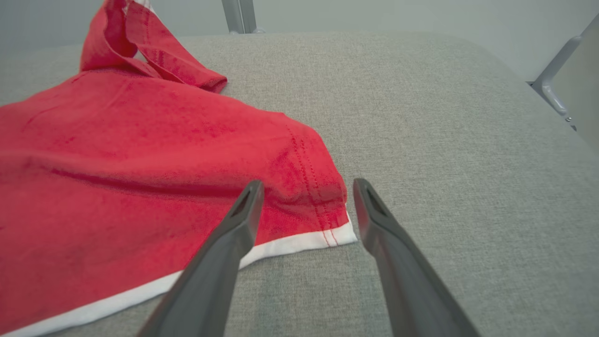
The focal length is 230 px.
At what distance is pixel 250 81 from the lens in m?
0.22

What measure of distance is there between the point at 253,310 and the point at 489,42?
827mm

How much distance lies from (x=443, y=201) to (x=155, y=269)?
17.7cm

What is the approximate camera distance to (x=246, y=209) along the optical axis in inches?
3.40

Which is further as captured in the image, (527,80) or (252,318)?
(527,80)

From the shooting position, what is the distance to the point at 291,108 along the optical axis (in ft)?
0.65

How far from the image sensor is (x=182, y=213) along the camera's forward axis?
0.14 metres

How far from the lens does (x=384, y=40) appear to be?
0.29 m

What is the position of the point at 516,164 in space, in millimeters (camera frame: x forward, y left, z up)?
(166, -162, 2)

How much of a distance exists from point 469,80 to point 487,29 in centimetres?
52.5

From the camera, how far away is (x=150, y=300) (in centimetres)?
11.7

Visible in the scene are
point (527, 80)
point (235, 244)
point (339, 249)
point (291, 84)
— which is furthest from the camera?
point (527, 80)

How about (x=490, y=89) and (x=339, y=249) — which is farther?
(x=490, y=89)

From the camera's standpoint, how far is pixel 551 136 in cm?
18.5

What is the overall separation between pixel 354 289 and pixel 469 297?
2.39 inches

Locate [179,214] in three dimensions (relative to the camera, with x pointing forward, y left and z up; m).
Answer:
(0.136, 0.071, -0.028)

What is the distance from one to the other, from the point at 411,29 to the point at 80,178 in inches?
27.57

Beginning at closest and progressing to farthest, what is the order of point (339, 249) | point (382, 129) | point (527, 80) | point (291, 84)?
point (339, 249) < point (382, 129) < point (291, 84) < point (527, 80)

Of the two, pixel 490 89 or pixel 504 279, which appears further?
pixel 490 89

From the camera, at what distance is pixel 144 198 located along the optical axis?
0.14 meters

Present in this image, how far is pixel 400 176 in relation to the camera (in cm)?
15.9

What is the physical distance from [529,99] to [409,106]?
0.439ft

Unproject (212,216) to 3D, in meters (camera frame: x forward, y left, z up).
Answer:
(0.137, 0.051, -0.030)
